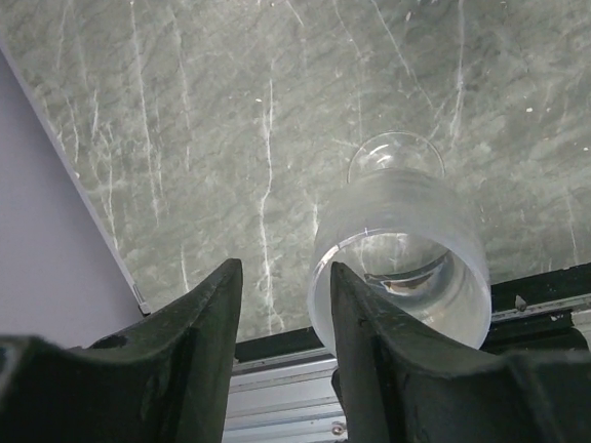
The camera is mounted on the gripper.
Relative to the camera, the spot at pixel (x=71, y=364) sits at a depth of 4.0 centimetres.
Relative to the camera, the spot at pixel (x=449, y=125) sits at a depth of 27.3 centimetres.
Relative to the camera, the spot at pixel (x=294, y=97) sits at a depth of 28.9 centimetres.
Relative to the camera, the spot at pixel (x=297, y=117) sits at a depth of 29.3 centimetres.
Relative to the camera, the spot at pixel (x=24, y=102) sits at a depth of 35.6 centimetres.
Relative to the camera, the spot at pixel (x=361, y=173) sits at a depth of 29.7 centimetres.
